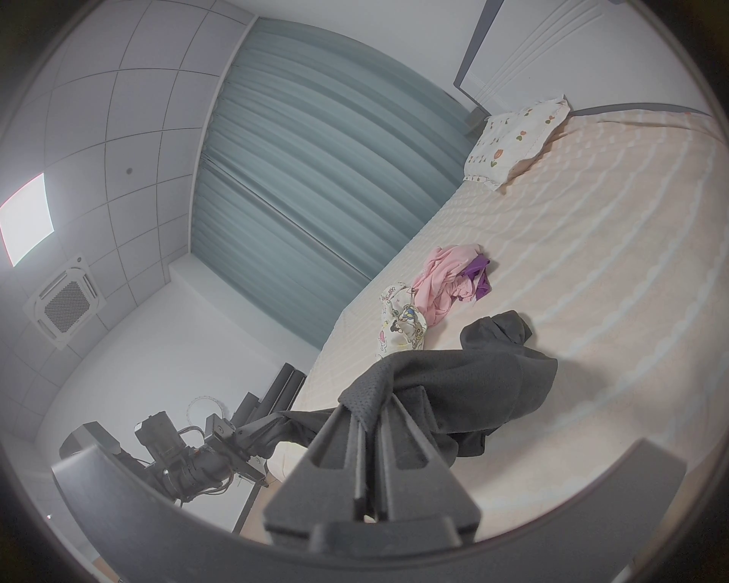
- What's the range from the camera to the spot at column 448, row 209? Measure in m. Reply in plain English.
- From where the picture was taken, the spot at column 448, row 209 is about 1.02 m away.
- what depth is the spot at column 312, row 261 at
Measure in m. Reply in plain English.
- Judging by eye, the spot at column 312, row 261 is 2.12 m from the camera.
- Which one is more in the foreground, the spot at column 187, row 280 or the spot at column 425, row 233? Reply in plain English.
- Of the spot at column 187, row 280 and the spot at column 425, row 233, the one in front from the camera's view is the spot at column 425, row 233.
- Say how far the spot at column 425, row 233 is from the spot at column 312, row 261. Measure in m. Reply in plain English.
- The actual distance between the spot at column 425, row 233 and the spot at column 312, row 261 is close to 1.34 m.
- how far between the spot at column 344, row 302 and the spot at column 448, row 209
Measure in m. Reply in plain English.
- The spot at column 344, row 302 and the spot at column 448, row 209 sit about 1.63 m from each other.
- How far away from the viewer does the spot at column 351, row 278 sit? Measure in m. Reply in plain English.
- Measured from the camera, the spot at column 351, row 278 is 2.13 m away.
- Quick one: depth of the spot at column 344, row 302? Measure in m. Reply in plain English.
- The camera sees the spot at column 344, row 302 at a depth of 2.36 m.
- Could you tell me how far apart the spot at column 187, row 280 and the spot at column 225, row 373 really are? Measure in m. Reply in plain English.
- The estimated distance from the spot at column 225, row 373 to the spot at column 187, row 280 is 1.49 m.
